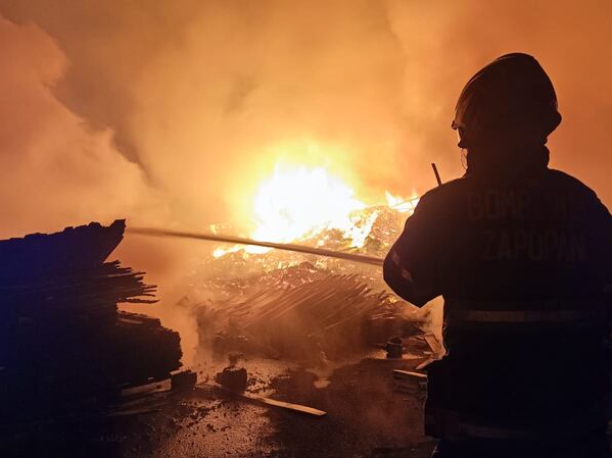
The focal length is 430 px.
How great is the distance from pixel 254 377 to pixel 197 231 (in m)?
13.5

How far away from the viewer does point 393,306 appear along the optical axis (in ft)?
37.2

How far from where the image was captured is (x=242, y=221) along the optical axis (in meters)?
20.3

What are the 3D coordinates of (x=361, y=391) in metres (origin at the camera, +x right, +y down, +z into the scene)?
(0.89, 2.58, 6.84)

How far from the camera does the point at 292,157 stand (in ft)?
61.9

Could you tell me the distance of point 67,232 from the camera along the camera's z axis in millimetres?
6723

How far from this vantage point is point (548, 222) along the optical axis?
1.87 metres

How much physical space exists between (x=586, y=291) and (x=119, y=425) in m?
5.97

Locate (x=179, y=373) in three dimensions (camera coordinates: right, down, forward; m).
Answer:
(-2.03, 2.35, 7.26)

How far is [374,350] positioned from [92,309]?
5.66 meters

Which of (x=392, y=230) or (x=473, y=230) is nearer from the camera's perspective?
(x=473, y=230)

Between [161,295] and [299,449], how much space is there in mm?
9738

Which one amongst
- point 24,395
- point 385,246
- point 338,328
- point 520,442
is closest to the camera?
point 520,442

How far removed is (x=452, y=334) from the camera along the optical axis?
195 cm

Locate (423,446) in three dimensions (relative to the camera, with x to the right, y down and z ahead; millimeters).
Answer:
(1356, 2502, 4886)

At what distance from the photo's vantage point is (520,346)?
5.86 feet

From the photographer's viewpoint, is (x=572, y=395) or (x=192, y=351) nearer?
(x=572, y=395)

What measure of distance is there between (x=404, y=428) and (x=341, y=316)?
4.56 m

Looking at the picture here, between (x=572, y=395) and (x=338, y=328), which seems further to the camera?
(x=338, y=328)

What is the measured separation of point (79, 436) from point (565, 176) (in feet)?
20.4

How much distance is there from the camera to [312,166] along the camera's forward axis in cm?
1856

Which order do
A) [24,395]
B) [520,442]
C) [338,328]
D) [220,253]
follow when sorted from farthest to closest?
[220,253], [338,328], [24,395], [520,442]

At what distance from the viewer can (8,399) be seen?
604 centimetres
